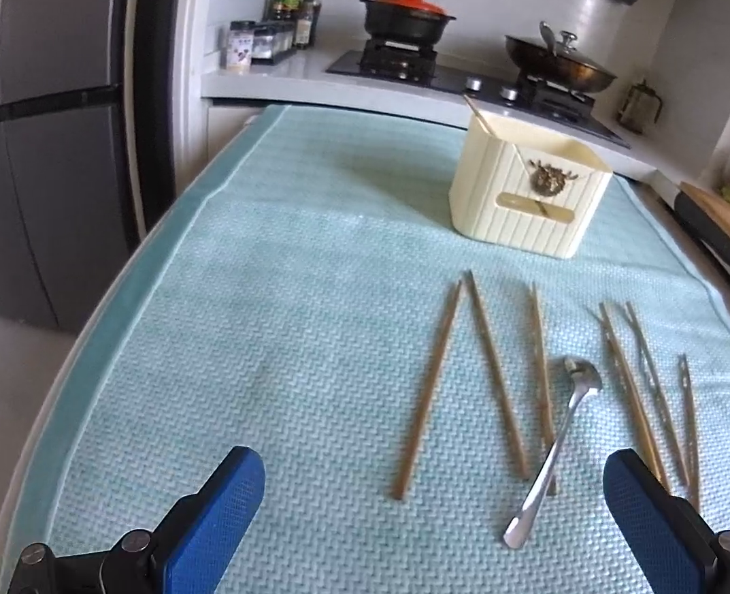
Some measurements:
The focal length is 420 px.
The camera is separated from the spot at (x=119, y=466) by 222 millimeters.
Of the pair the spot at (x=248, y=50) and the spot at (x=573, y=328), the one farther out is the spot at (x=248, y=50).
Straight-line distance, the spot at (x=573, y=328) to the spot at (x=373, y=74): 750 millimeters.
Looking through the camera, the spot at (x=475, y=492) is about 243 millimeters away.
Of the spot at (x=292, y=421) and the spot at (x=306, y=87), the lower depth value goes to the spot at (x=292, y=421).
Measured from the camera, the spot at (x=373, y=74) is 862 millimeters away.
